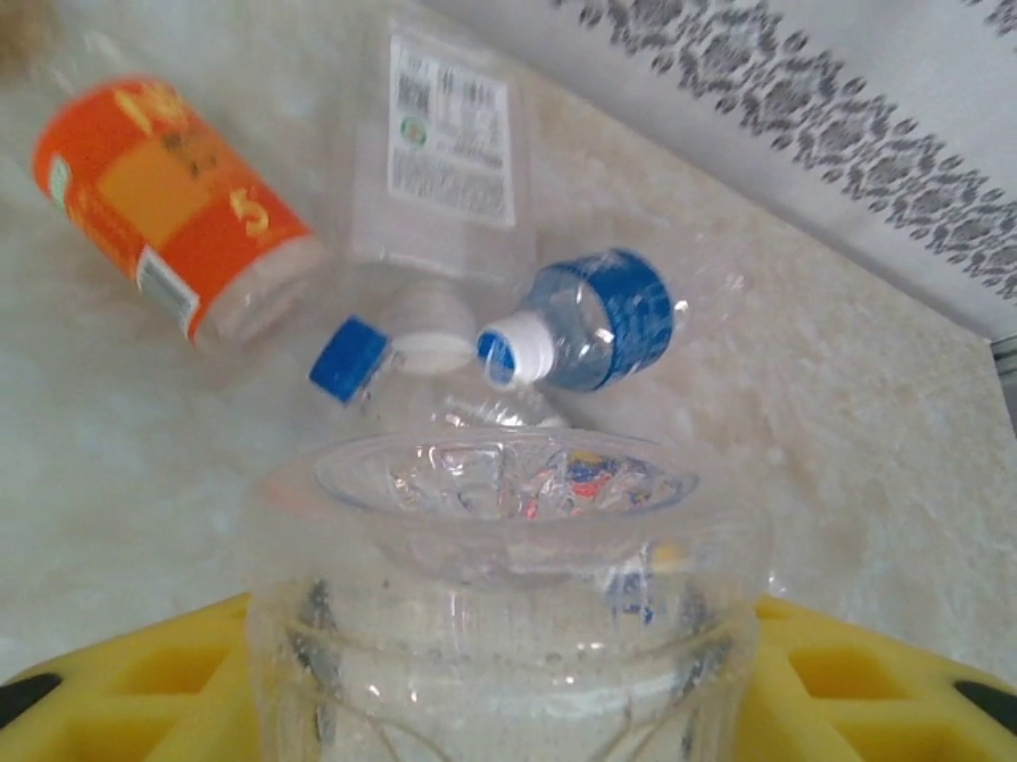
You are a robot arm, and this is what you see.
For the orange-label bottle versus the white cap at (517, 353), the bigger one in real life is the orange-label bottle.
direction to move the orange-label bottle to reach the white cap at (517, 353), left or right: right
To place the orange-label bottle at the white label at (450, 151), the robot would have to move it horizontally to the right in the image.
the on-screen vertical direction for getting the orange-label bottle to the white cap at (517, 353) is down
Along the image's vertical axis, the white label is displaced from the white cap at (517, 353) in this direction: up.
